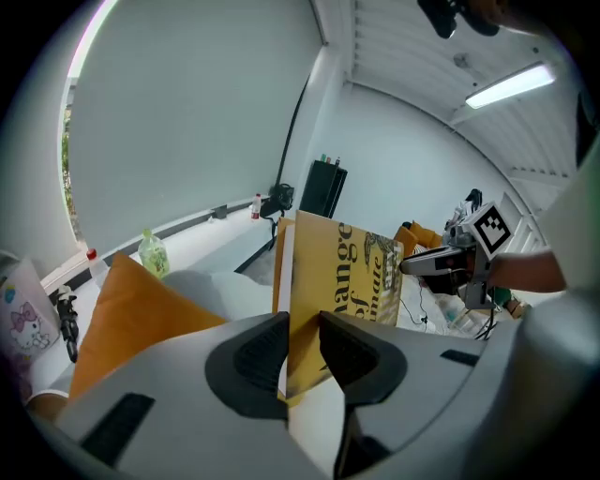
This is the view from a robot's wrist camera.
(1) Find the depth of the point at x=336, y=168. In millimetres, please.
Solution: 1764 mm
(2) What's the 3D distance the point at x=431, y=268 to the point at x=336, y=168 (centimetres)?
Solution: 191.6 cm
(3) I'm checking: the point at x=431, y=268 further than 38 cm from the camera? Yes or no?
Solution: no
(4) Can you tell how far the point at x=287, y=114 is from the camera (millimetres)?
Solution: 1117 mm
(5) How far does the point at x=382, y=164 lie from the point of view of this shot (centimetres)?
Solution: 206.9 cm
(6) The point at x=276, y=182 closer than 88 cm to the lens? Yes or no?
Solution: no
